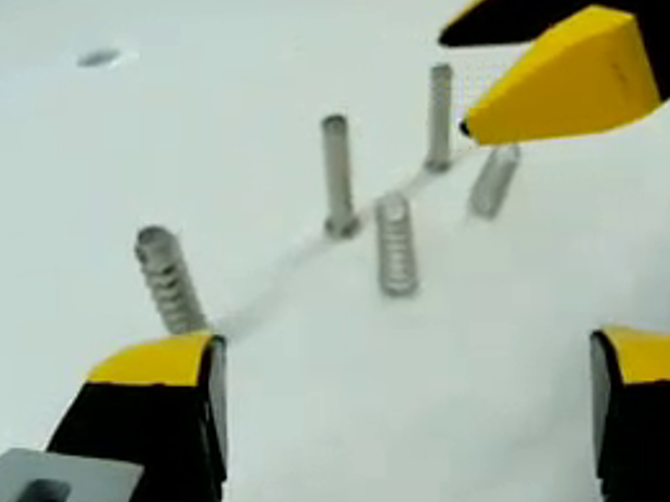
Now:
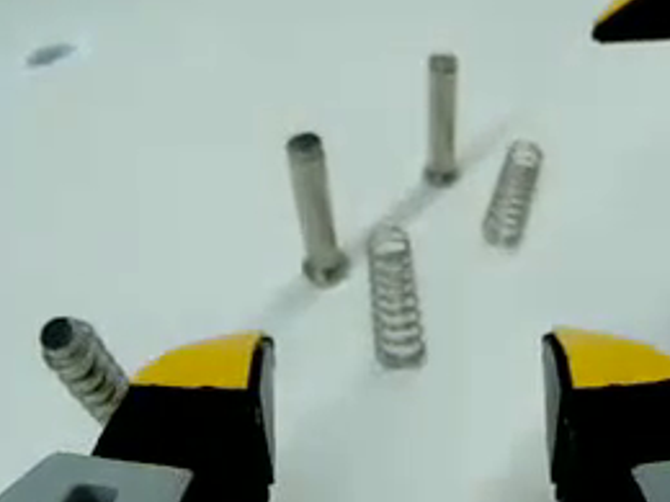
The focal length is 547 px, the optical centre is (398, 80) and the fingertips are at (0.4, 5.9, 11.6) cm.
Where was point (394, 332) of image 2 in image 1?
[396, 275]
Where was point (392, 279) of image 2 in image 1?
[396, 237]
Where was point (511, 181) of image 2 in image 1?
[494, 171]
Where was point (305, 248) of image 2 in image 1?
[328, 209]
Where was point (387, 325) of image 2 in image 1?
[391, 270]
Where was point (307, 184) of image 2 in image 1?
[335, 156]
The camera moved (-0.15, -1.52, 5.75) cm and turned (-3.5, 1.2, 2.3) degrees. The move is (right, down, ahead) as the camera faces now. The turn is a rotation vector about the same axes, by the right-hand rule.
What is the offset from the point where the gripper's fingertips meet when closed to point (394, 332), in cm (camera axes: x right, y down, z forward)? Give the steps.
Match in image 1: (396, 275)
Lens distortion: too large to triangulate
Estimated depth ~ 15.9 cm
Right of the camera ~ -0.1 cm
Down from the camera ~ 7.9 cm
Offset = (right, down, depth) - fingertips = (-0.1, 7.9, 15.9) - (0.4, 5.9, 11.6) = (-0.5, 2.0, 4.3) cm
Between the fingers? no
